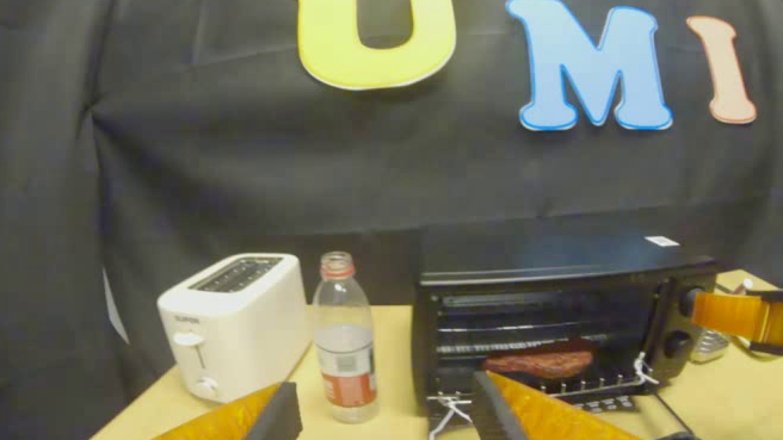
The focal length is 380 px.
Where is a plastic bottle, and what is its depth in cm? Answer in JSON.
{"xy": [341, 309], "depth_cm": 38.1}
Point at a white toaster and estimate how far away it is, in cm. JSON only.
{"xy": [235, 309], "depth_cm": 40.7}
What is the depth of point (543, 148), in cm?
67.1
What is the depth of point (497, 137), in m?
0.68
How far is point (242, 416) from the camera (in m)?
0.11
